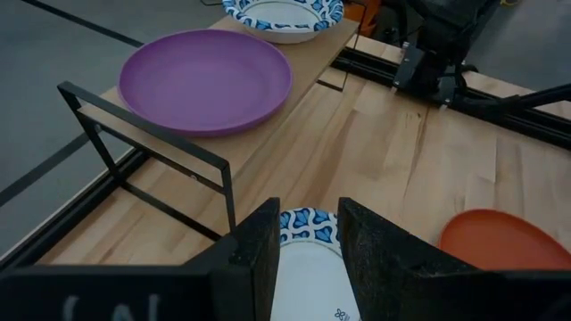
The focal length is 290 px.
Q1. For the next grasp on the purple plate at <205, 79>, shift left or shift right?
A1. Hmm, left.

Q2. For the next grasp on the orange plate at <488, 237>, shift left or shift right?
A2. Hmm, right.

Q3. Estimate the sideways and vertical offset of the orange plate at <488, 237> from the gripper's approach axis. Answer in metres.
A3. To center the orange plate at <488, 237> on the tool axis, the gripper moves 0.291 metres to the right and 0.196 metres down.

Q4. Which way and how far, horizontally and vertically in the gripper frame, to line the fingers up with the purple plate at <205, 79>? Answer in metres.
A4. Move 0.114 metres to the left and 0.030 metres up.

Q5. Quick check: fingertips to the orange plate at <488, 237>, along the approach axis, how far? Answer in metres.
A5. The orange plate at <488, 237> is 0.271 metres ahead.

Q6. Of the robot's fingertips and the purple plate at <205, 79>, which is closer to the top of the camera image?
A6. The purple plate at <205, 79> is closer to the top edge than the robot's fingertips.

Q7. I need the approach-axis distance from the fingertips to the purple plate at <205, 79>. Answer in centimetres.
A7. 27.9 centimetres or so.

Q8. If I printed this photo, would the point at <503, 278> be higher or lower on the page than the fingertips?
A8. The point at <503, 278> is lower in the photo.

